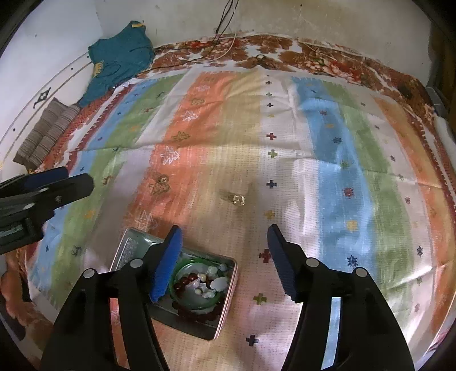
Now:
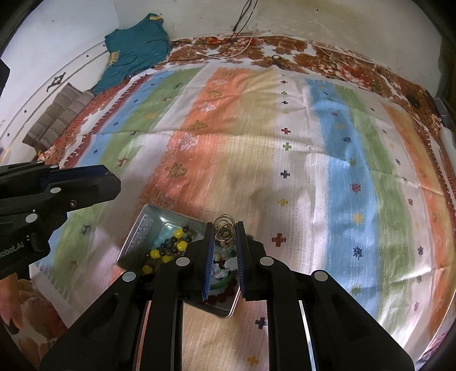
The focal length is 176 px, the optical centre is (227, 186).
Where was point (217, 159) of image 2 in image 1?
[199, 173]
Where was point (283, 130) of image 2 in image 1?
[268, 136]
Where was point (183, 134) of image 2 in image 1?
[165, 148]
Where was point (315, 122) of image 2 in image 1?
[303, 124]
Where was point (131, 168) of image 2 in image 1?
[115, 187]
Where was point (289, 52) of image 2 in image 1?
[273, 50]
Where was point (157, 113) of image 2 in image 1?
[139, 126]
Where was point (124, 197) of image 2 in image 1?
[110, 218]
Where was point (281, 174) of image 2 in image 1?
[267, 184]
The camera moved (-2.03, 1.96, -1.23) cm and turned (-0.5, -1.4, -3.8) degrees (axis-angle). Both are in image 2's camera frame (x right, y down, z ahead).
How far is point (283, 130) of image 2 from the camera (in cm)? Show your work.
Same point in image 1: (268, 136)
Lens distortion: small
With the camera's turn undone = (268, 136) rotated by (0.5, 1.4, 3.8) degrees = (276, 137)
Disparity in x = 276 − 283 = -7 px, too small to triangulate
Estimated depth ≈ 33.9 cm
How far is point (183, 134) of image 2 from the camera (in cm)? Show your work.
Same point in image 1: (165, 148)
Lens distortion: too large to triangulate
Estimated depth ≈ 34.2 cm
